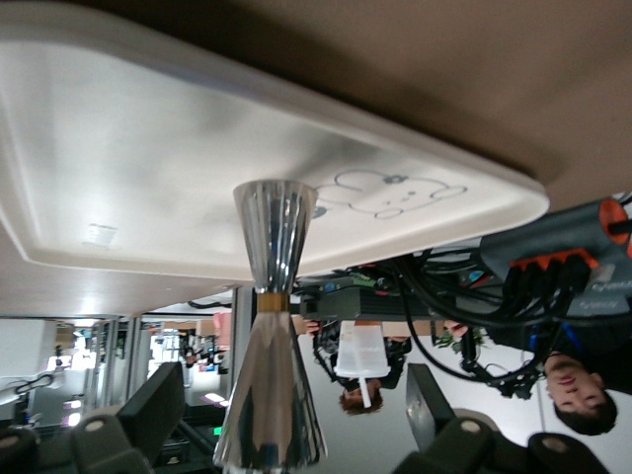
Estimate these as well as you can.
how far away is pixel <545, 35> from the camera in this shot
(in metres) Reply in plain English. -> The distance between the camera and pixel <545, 35> comes out to 0.09 m.
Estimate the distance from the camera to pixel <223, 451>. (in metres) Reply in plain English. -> The z-distance from the camera to pixel <223, 451> is 0.14 m.
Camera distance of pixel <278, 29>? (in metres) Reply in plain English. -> Pixel <278, 29> is at a depth of 0.09 m.
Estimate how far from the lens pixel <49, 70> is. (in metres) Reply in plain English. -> The scene depth at pixel <49, 70> is 0.09 m.
